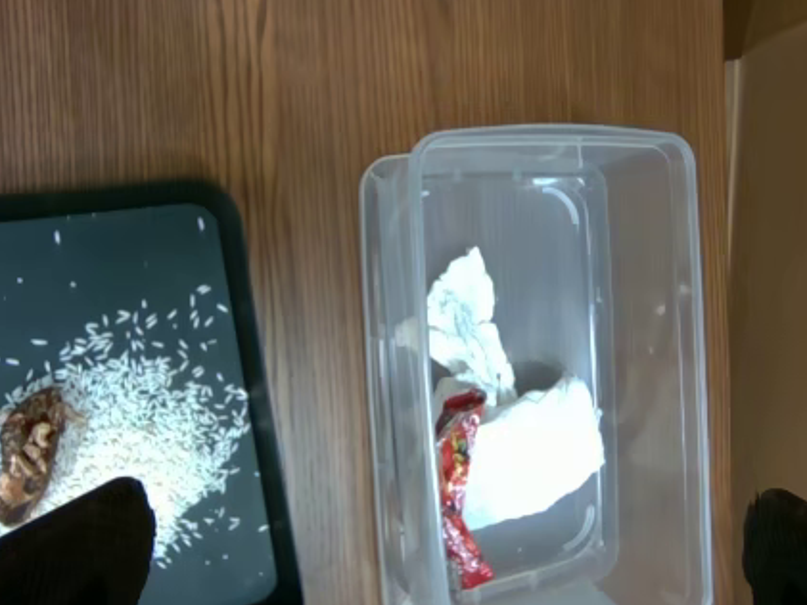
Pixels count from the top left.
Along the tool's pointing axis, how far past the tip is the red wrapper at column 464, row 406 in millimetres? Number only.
240
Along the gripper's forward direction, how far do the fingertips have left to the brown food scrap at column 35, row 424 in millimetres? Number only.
186
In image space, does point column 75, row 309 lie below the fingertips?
no
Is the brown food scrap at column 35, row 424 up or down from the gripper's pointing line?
down
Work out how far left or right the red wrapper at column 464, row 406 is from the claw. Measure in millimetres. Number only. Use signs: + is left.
-7
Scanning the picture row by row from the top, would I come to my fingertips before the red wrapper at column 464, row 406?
no
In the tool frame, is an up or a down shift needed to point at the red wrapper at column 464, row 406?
down
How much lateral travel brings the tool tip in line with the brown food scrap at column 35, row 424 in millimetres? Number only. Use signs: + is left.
+217
